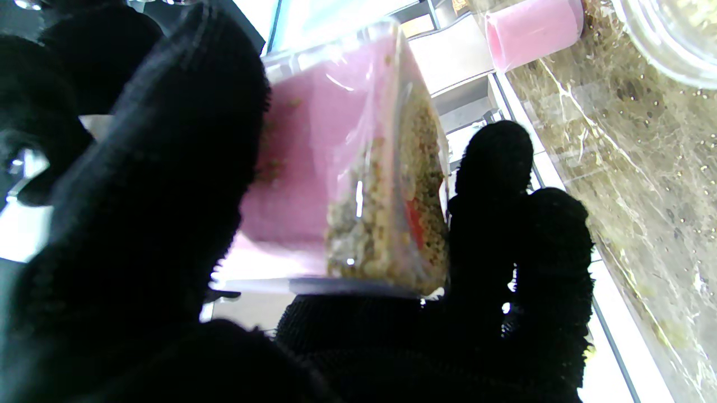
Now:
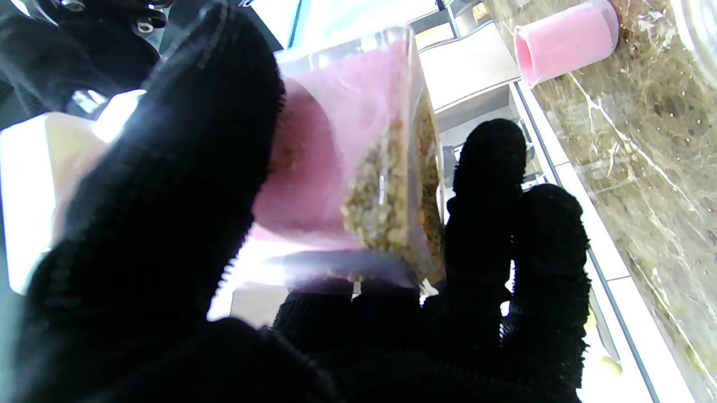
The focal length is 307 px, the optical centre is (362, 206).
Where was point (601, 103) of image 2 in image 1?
[571, 90]
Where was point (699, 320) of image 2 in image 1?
[663, 296]
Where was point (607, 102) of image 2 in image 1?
[576, 88]
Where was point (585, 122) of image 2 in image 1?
[558, 112]
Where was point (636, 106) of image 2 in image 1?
[601, 91]
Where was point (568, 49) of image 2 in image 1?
[536, 36]
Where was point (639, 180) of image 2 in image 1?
[606, 164]
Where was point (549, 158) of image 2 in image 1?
hidden
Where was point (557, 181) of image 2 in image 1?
[534, 170]
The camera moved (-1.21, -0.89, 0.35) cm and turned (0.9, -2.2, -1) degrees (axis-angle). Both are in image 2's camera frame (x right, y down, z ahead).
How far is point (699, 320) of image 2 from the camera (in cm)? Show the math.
In image 1: (663, 296)
Lens distortion: too large to triangulate
Estimated depth ≈ 30.4 cm
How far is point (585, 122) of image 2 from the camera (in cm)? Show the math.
In image 1: (558, 112)
Lens distortion: small
With the camera's turn undone = (558, 112) rotated by (-0.9, 2.2, 1) degrees = (576, 118)
Shift in x = 576 − 585 = -9 px, too small to triangulate
Estimated depth ≈ 41.6 cm
